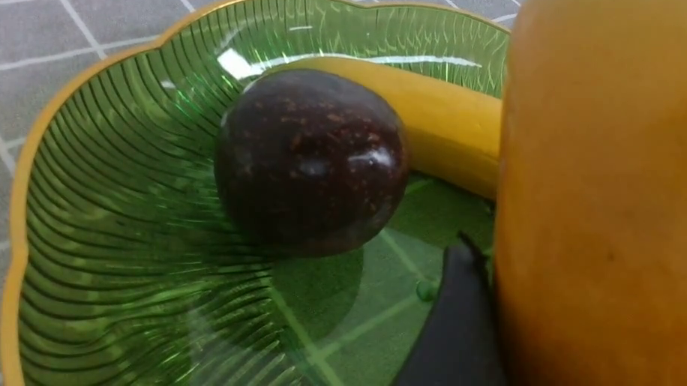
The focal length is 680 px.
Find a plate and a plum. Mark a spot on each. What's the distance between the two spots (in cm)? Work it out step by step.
Plate: pixel (98, 139), depth ≈ 20.3 cm
Plum: pixel (309, 161), depth ≈ 19.4 cm
Gap in the image plane ≈ 6.4 cm
Depth gap = 20.3 - 19.4 = 0.9 cm
Distance = √(gap in the image plane² + depth gap²) = √(6.4² + 0.9²) = 6.5 cm
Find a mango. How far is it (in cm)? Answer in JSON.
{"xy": [676, 184], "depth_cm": 7.4}
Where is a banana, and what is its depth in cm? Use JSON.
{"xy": [444, 112], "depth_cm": 26.1}
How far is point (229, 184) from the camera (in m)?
0.202
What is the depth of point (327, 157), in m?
0.195
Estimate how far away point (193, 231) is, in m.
0.218
